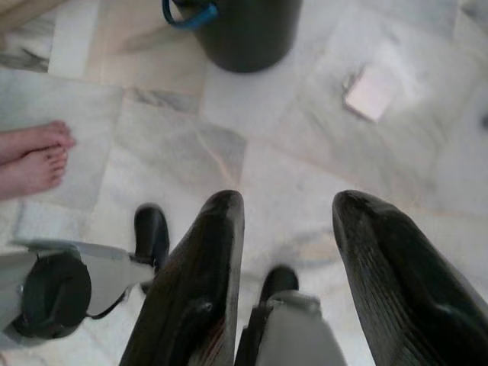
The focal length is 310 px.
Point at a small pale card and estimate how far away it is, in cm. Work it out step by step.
Position in the image: (371, 91)
Edges: (358, 114), (385, 70)
Size in the image = sqrt((385 - 358)**2 + (114 - 70)**2) = 52 px
True size ~ 12.1 cm
Depth = focal length * true size / size in the image = 310 * 12.1 / 52 = 72.1 cm
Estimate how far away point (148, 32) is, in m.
0.793
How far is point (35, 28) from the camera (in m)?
0.849
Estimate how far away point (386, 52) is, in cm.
71.2
